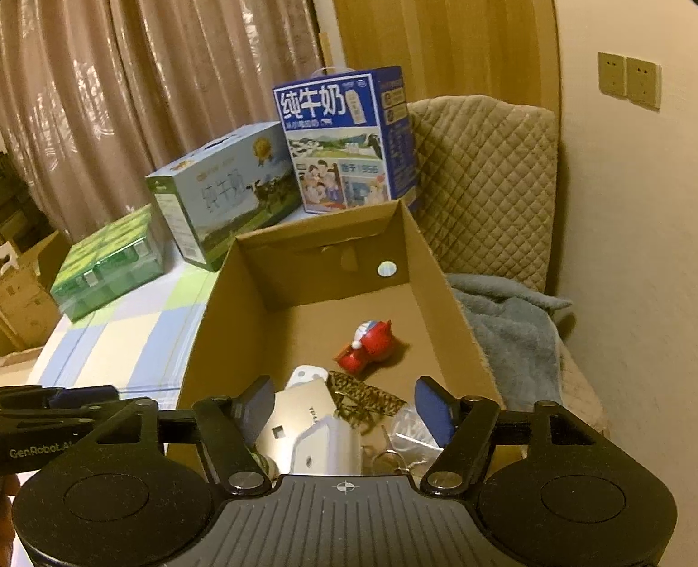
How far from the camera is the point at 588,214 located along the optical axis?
641 mm

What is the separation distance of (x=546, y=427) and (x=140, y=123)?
171.6cm

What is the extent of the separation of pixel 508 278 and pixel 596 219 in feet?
0.901

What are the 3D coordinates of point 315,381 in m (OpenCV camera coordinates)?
(-0.034, 0.101, 0.339)

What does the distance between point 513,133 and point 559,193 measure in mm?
263

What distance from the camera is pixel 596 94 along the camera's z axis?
48.0 cm

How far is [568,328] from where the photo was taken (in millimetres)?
806

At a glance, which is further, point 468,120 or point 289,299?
point 468,120

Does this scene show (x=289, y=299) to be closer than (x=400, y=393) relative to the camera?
No

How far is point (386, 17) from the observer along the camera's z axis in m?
0.501

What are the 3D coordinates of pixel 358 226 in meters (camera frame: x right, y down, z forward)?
(0.011, -0.068, 0.402)

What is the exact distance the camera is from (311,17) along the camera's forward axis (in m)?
1.046

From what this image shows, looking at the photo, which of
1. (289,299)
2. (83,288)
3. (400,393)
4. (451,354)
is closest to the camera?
(451,354)

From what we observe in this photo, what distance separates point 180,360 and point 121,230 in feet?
1.393

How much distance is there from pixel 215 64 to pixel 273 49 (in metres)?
0.252

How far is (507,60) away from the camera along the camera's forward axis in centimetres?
55.4

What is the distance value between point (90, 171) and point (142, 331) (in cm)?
144.9

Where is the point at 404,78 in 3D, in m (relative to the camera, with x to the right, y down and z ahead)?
(0.111, -0.410, 0.580)

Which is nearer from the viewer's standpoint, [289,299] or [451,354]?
[451,354]

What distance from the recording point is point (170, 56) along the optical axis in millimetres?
1083

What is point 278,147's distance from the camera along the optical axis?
0.644m

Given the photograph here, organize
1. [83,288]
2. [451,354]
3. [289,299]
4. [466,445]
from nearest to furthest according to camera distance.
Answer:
[466,445] < [451,354] < [289,299] < [83,288]

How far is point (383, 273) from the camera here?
45.7 centimetres
